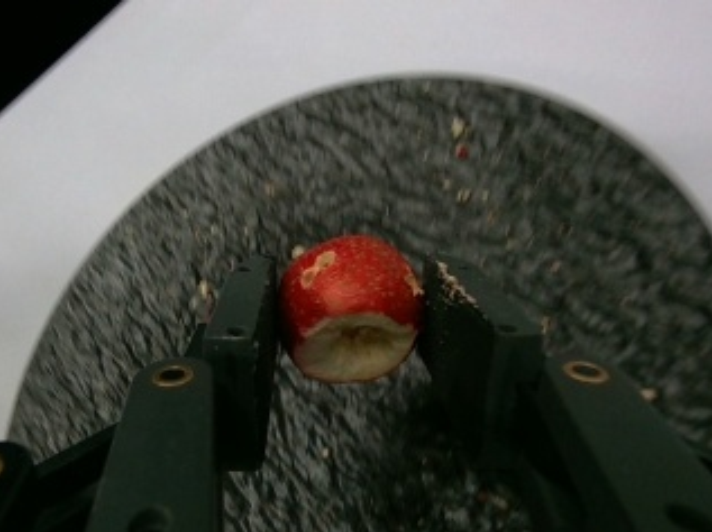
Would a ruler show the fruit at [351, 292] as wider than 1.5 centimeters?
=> yes
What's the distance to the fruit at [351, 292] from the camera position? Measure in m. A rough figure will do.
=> 0.09
